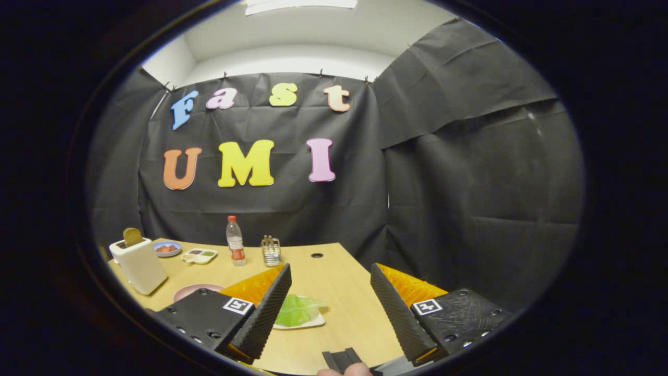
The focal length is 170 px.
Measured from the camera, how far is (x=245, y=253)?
661 millimetres

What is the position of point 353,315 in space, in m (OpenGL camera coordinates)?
(0.031, -0.320, -0.270)

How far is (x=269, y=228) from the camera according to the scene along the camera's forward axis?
92.5 centimetres

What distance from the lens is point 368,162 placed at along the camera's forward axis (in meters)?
1.087

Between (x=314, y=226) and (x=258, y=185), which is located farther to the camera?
(x=314, y=226)

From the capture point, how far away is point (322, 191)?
1.055 meters

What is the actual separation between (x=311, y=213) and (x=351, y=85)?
118.1 centimetres

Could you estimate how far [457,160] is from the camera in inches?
20.87

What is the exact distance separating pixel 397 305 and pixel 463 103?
2.459 ft

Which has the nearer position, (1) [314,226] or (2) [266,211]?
(2) [266,211]

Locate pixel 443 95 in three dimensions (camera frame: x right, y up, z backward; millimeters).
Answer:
(472, 495, -522)

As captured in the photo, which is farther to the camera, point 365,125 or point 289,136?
point 365,125

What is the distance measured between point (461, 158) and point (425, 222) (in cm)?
39.6

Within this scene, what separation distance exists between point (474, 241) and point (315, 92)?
140.3cm

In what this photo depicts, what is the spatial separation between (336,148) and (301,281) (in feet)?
2.944

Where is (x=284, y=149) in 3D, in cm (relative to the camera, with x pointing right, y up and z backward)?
(-34.0, 29.5, -98.9)

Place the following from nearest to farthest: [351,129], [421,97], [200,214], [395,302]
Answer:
[395,302], [421,97], [200,214], [351,129]

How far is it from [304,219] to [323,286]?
623 mm

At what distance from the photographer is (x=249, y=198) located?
89.9cm

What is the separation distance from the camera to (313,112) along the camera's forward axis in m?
1.041

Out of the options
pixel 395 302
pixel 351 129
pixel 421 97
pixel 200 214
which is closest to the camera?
pixel 395 302

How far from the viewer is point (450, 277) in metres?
0.513

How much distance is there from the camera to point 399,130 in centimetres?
90.3
